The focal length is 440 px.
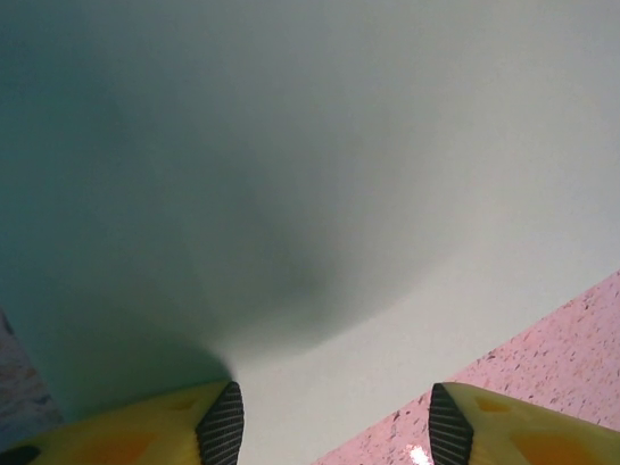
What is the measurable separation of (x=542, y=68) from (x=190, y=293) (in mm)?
97

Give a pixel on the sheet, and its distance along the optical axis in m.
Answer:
(362, 162), 0.089 m

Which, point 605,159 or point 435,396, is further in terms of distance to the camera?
point 605,159

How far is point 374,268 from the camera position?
3.98 inches

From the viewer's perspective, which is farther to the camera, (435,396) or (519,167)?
(519,167)

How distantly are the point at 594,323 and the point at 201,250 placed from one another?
169 millimetres

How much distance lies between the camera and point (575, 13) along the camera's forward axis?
0.106m

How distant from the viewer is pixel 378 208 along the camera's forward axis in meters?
0.095

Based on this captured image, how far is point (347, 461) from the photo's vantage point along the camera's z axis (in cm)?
12.1

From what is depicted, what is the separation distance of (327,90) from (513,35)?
0.050 m

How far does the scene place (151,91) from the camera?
0.066 metres

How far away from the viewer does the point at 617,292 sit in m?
0.175

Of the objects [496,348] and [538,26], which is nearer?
[538,26]

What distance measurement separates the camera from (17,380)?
2.78 inches

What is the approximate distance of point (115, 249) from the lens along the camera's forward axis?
7.1cm

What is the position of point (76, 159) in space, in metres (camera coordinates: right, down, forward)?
(-0.033, -0.010, 0.064)

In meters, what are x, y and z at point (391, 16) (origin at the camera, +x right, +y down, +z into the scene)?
(0.015, -0.040, 0.082)

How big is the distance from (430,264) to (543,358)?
86 millimetres
